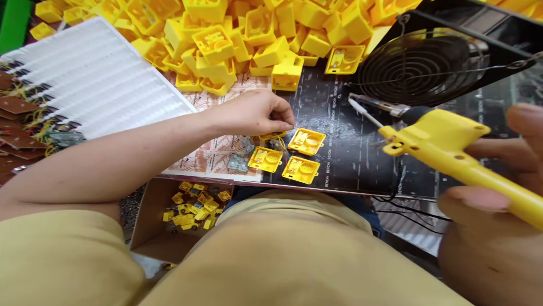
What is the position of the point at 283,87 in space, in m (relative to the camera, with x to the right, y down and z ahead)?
(0.018, -0.149, 0.272)

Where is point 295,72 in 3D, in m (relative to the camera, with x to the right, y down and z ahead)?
(0.034, -0.160, 0.240)

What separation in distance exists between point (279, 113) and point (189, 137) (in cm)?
12.7

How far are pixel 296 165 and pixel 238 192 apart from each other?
0.27 meters

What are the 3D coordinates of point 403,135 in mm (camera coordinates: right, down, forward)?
(108, -18, 138)

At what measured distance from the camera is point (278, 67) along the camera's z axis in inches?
9.55

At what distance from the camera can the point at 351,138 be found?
25.9 centimetres

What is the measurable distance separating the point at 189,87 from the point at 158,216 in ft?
1.97

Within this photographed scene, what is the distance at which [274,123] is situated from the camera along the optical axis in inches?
7.52

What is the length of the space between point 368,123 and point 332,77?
0.12m

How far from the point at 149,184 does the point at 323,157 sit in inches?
21.85

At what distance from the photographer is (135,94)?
24.2cm

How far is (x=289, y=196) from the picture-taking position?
0.32 m

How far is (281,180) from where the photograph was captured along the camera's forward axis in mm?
246

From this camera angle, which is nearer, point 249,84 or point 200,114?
point 200,114

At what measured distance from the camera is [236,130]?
0.16m

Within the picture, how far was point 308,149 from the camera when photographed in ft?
0.82

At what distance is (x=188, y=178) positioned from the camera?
0.822 ft

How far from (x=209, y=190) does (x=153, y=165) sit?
19.43 inches
